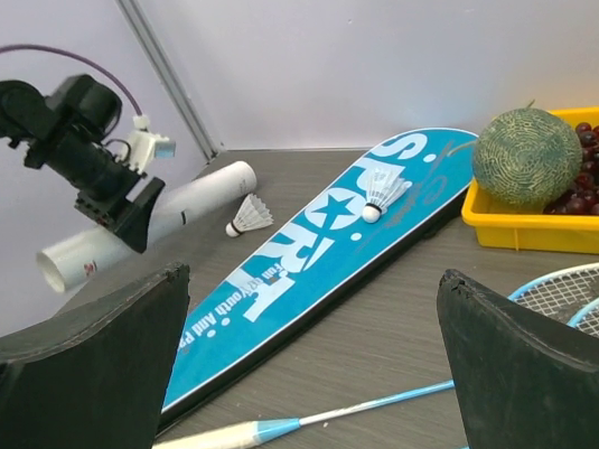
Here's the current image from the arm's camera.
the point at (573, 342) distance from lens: 8.2 centimetres
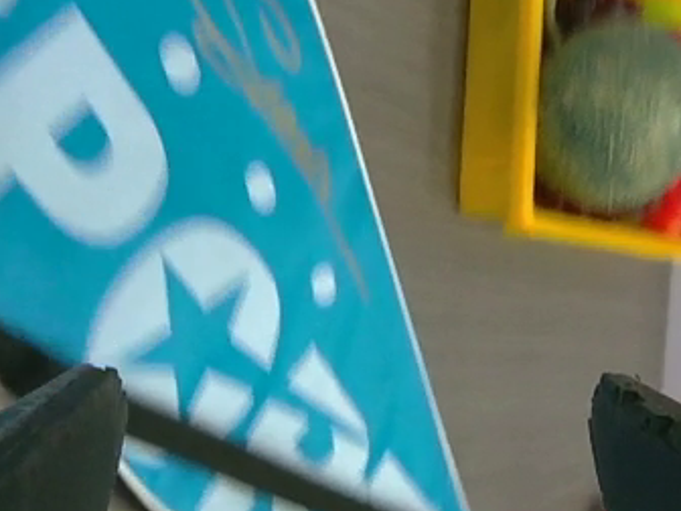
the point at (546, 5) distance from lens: 52.1 centimetres
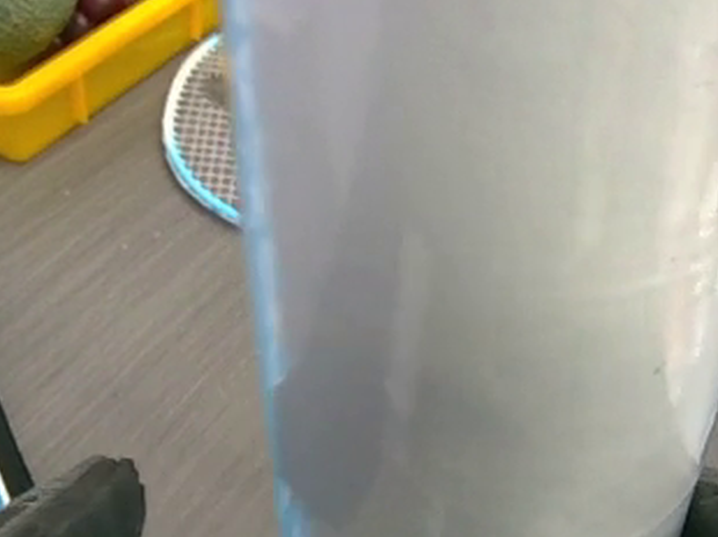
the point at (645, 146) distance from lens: 7.1 centimetres
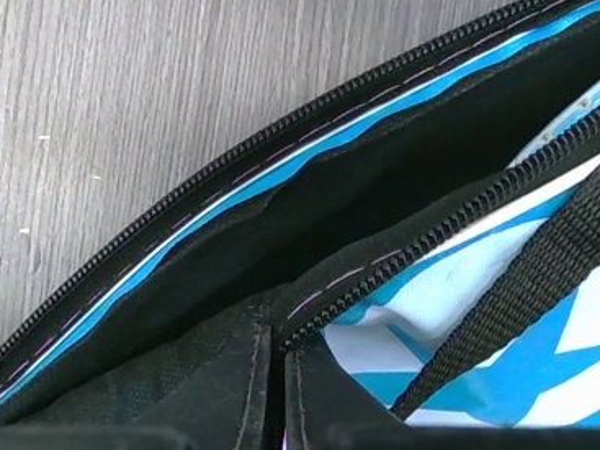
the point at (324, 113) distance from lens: 14.4 centimetres
